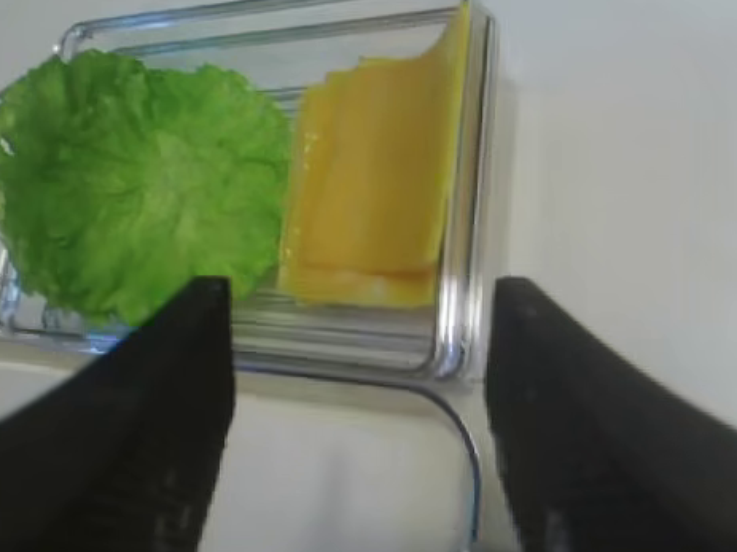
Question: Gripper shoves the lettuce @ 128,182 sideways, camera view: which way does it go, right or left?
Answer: left

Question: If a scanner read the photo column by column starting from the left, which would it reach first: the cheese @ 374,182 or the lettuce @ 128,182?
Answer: the lettuce

